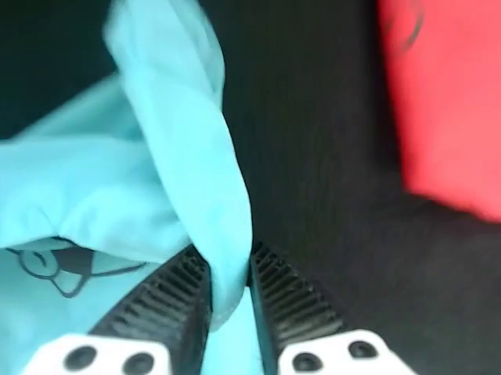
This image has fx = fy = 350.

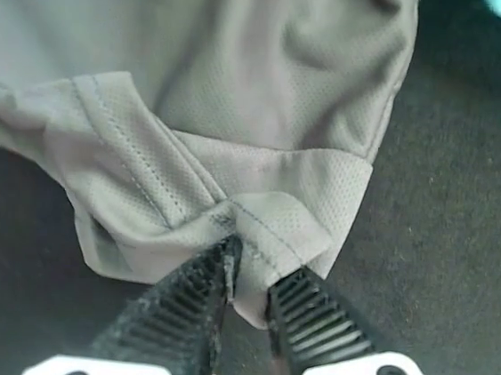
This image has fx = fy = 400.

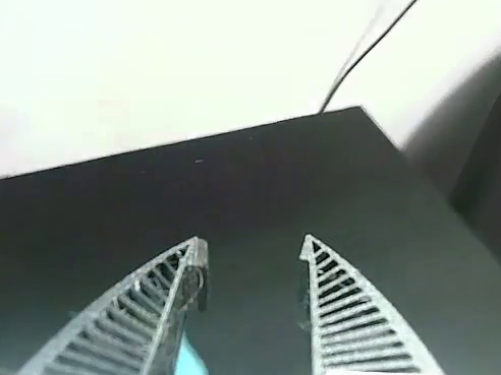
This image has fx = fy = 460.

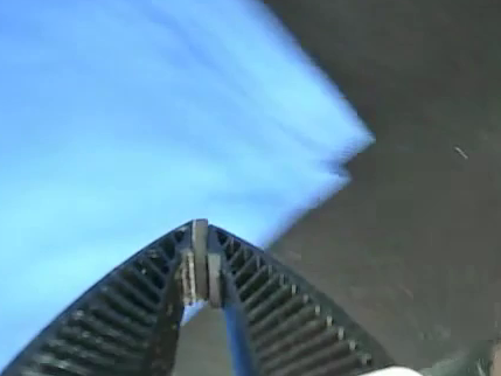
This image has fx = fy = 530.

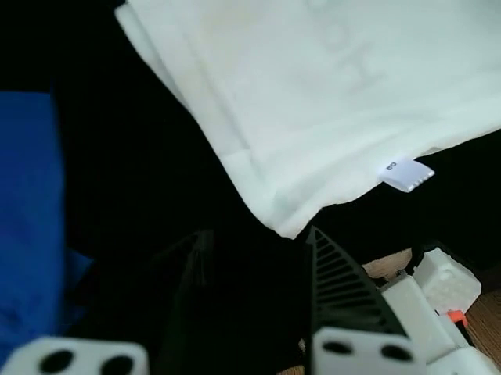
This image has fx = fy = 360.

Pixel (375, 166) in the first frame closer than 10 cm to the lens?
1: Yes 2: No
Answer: 2
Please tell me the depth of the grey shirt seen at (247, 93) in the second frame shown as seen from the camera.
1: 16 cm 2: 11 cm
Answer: 1
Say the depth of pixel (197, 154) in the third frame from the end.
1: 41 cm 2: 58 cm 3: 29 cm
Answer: 1
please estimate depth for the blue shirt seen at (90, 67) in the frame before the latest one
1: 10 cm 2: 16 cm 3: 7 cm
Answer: 2
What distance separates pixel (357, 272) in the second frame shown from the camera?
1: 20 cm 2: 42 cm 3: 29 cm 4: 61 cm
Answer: 1
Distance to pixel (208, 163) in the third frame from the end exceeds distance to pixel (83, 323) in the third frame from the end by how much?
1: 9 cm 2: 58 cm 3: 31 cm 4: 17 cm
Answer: 3
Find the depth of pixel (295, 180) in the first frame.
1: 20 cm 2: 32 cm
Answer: 1
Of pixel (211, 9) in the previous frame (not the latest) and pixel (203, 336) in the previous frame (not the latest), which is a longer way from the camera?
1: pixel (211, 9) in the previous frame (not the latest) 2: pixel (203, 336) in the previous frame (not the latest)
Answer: 2
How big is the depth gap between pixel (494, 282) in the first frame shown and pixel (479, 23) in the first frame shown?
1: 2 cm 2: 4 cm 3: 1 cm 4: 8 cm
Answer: 2
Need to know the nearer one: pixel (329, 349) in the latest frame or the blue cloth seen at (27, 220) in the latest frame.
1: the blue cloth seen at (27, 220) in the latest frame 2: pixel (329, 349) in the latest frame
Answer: 2
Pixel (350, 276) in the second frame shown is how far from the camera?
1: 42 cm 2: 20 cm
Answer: 2
